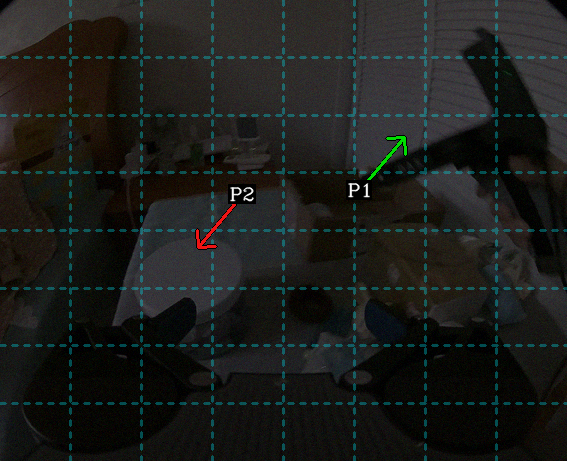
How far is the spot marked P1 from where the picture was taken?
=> 64.4 cm
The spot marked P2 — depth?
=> 24.2 cm
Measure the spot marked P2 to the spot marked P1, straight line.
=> 65.3 cm
